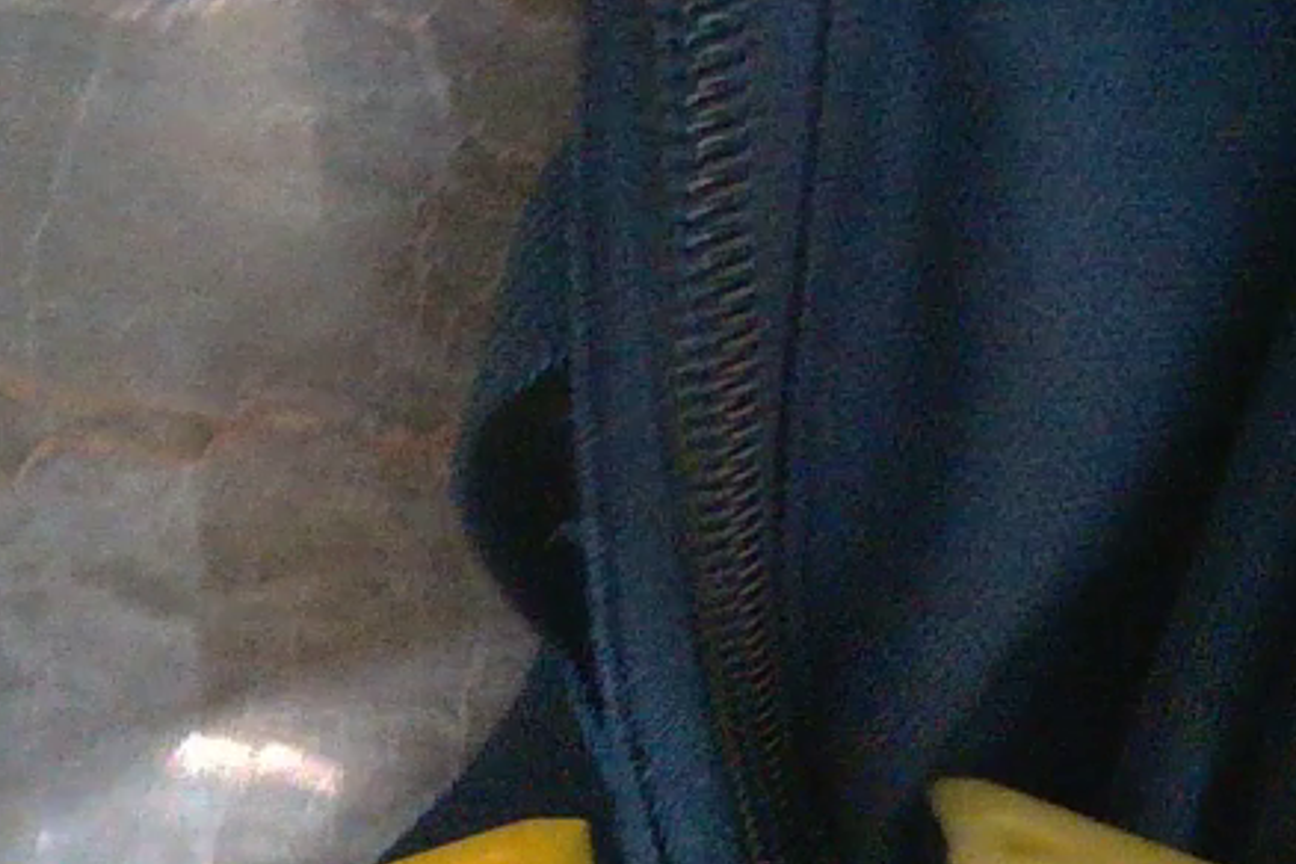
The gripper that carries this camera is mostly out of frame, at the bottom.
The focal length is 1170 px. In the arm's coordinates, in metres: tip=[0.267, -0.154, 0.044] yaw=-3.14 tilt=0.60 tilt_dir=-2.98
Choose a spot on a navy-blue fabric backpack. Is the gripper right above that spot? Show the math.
Navy-blue fabric backpack: at (1090, 359)
Where the gripper would land: (730, 828)
Error right in the image: about 0.041 m
Error up in the image: about 0.032 m
Image right, in the arm's axes = (cos(yaw), sin(yaw)) = (cos(-3.14), sin(-3.14)) = (-1.000, -0.002)
Image up, in the arm's axes = (-sin(yaw), cos(yaw)) = (0.002, -1.000)
Move = error right * image right + error up * image up = 0.041 * (-1.000, -0.002) + 0.032 * (0.002, -1.000) = (-0.041, -0.032) m
Goal = tip + move = (0.267, -0.154) + (-0.041, -0.032) = (0.226, -0.186) m
Distance to move = sqrt((-0.041)^2 + (-0.032)^2) = 0.052 m
Lined up (within 0.02 m)? 0.052 >= 0.02, so no
